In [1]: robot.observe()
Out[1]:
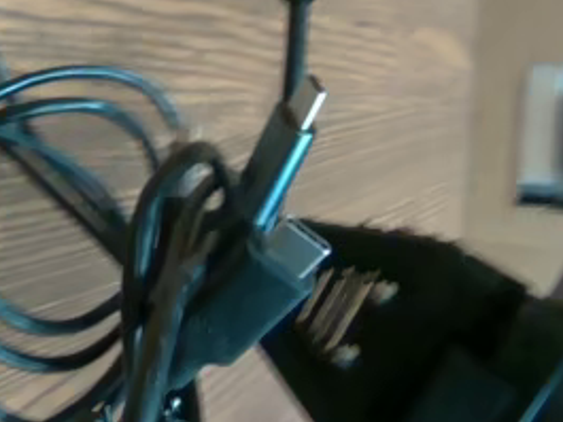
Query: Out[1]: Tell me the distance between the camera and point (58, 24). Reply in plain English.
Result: As far as I can tell, point (58, 24) is 27.0 cm from the camera.
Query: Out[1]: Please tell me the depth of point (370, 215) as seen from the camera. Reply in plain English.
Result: Point (370, 215) lies at roughly 62.5 cm from the camera.
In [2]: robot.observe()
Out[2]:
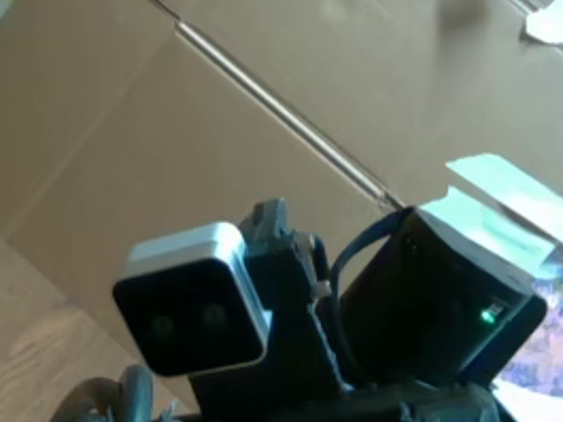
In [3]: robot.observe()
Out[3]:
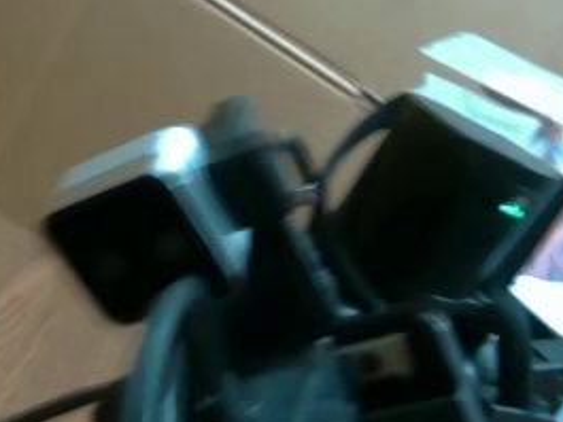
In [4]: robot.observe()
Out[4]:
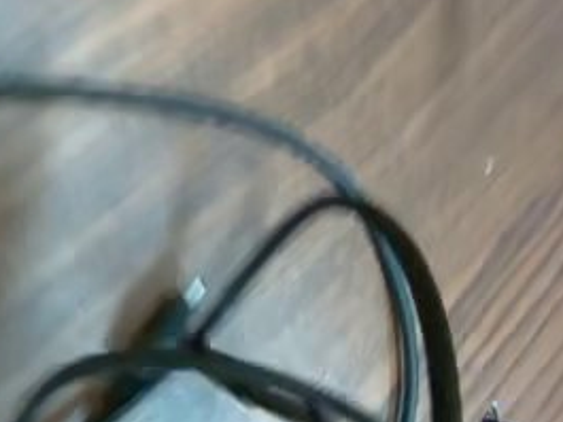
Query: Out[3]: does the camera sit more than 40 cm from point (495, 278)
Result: No
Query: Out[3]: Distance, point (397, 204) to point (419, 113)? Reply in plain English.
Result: Point (419, 113) lies at a distance from point (397, 204) of about 3.1 cm.
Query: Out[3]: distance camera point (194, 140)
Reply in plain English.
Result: The distance between the lens and point (194, 140) is 17.3 cm.
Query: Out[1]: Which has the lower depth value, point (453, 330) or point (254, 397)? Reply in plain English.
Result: Depth-wise, of point (453, 330) and point (254, 397), the nearer is point (453, 330).
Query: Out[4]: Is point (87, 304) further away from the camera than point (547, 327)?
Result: No
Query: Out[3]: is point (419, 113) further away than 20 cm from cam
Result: Yes
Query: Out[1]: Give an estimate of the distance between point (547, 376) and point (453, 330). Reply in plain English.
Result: Measured in 3D, the distance from point (547, 376) to point (453, 330) is 2.7 cm.
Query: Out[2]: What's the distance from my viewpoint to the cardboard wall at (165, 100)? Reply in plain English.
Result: The cardboard wall at (165, 100) lies at roughly 99.0 cm from the camera.
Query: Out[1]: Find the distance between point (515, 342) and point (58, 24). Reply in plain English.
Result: The vector from point (515, 342) to point (58, 24) has a length of 20.3 cm.
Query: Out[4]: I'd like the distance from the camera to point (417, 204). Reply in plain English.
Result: The camera sees point (417, 204) at a depth of 22.3 cm.
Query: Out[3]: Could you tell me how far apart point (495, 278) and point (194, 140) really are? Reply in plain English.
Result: The Euclidean distance from point (495, 278) to point (194, 140) measures 13.5 cm.
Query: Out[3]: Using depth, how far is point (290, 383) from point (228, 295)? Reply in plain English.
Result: The actual distance between point (290, 383) and point (228, 295) is close to 2.8 cm.
